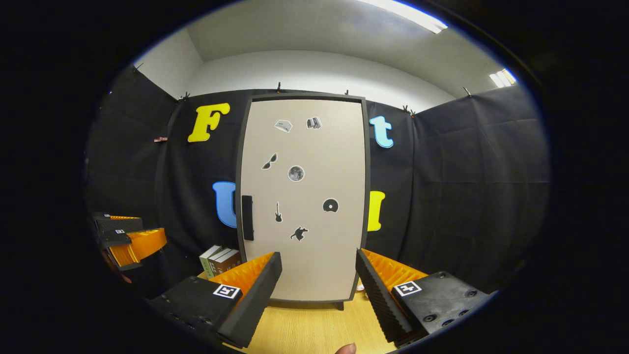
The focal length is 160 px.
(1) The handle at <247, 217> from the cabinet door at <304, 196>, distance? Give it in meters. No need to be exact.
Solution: 0.17 m
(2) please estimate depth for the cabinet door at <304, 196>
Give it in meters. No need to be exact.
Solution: 0.41 m
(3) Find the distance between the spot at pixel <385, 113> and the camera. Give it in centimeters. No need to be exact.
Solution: 97 cm
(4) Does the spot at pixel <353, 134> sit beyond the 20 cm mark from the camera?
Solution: yes
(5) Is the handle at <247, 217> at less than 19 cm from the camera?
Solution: no
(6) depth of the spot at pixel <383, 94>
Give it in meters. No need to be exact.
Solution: 1.07 m
